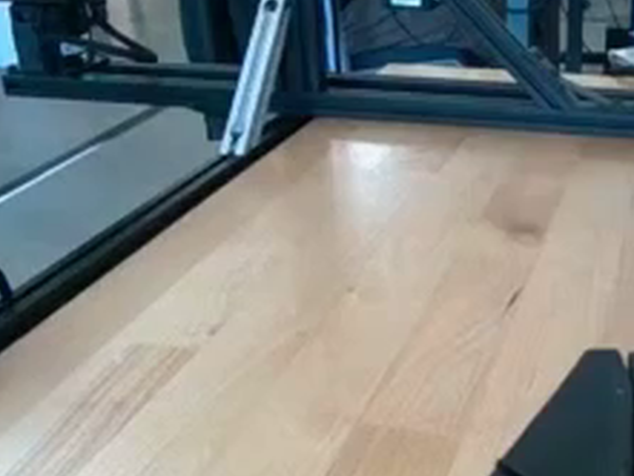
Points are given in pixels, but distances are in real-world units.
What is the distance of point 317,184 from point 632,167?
0.227 m

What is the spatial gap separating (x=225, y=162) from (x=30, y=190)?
2463 millimetres

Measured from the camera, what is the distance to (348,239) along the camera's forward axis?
57.7 centimetres

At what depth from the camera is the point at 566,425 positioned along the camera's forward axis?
8.1 cm

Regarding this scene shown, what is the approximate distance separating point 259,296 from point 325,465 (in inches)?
6.12

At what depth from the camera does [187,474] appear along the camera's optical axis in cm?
38.5

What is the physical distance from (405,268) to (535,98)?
27.2 centimetres

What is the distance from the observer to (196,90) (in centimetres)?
84.8

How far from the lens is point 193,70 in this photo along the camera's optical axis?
0.879m

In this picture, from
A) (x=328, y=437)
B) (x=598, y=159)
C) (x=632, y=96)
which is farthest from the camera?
(x=632, y=96)

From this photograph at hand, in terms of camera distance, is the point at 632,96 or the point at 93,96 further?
the point at 93,96

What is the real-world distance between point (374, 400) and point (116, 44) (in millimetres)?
606

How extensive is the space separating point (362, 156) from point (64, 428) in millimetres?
349

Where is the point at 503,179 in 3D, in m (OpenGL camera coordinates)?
(0.131, 0.042, -0.648)

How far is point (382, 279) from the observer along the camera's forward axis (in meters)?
0.524

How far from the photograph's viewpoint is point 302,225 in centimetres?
60.6

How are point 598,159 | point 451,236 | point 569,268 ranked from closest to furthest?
point 569,268, point 451,236, point 598,159

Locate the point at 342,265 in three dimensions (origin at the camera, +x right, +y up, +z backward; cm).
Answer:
(1.6, -1.6, -54.8)

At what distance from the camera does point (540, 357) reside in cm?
43.4

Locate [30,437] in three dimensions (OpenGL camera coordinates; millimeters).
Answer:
(-114, -82, -422)

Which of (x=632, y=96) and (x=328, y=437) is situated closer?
(x=328, y=437)

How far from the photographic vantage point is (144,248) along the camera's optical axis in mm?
596
